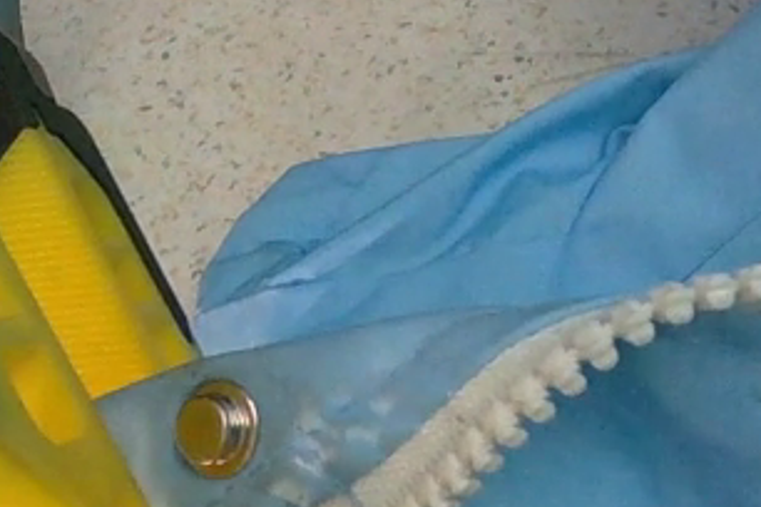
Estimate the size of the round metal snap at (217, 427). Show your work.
Actual span ≈ 1.1 cm
Edges: (217, 381), (217, 478)
Span in pixels = 478 - 381 = 97 px
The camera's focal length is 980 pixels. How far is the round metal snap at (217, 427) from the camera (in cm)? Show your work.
Distance from the camera = focal length · actual span / span in pixels = 980 · 1.1 / 97 = 11.1 cm
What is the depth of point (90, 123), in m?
0.352
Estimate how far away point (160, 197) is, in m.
0.321
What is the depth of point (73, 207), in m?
0.124
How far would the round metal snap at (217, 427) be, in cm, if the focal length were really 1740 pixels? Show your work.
Distance from the camera = focal length · actual span / span in pixels = 1740 · 1.1 / 97 = 19.7 cm
